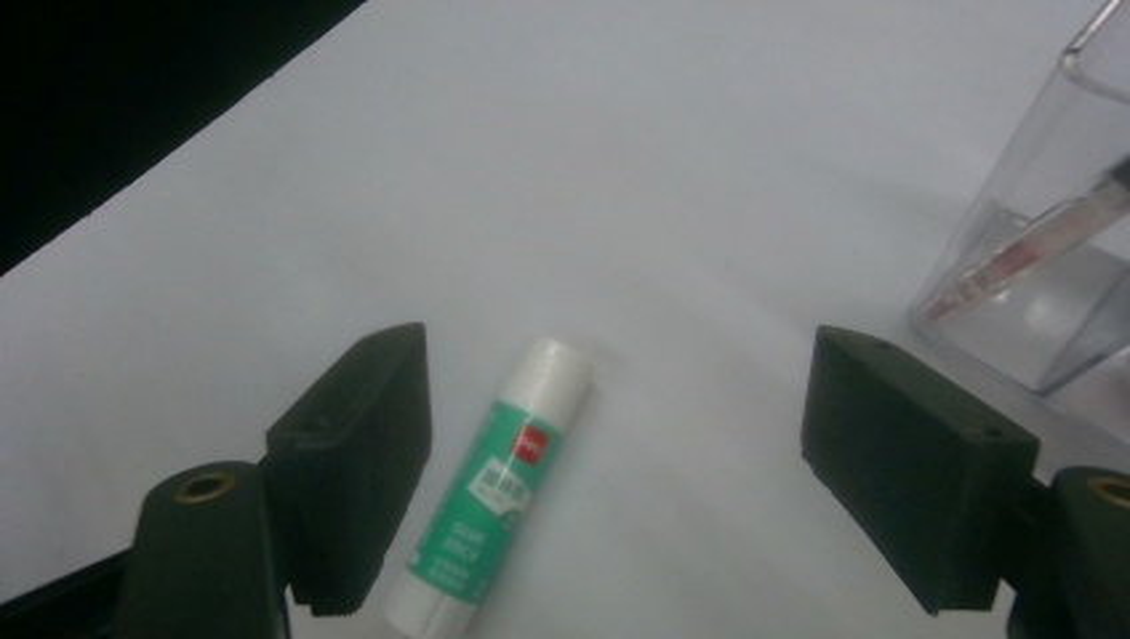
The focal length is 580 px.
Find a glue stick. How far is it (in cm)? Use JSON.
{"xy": [494, 491], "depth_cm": 17.3}
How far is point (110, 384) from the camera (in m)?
0.255
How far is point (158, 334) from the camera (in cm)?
26.2
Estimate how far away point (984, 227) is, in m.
0.200
